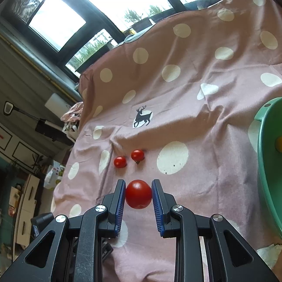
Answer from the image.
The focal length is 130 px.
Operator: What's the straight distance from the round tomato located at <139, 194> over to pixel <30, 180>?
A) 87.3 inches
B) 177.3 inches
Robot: A) 87.3 inches
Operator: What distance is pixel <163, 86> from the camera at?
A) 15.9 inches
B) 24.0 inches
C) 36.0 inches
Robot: A) 15.9 inches
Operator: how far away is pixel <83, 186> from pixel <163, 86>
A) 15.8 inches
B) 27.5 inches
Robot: A) 15.8 inches
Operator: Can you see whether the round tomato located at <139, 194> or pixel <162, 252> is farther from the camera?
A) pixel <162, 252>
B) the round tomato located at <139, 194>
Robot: A) pixel <162, 252>
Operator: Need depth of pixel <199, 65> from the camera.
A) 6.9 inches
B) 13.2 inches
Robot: B) 13.2 inches
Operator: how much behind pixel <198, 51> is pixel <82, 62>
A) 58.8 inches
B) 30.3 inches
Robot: B) 30.3 inches
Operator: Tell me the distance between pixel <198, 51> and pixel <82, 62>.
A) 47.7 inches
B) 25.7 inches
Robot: A) 47.7 inches
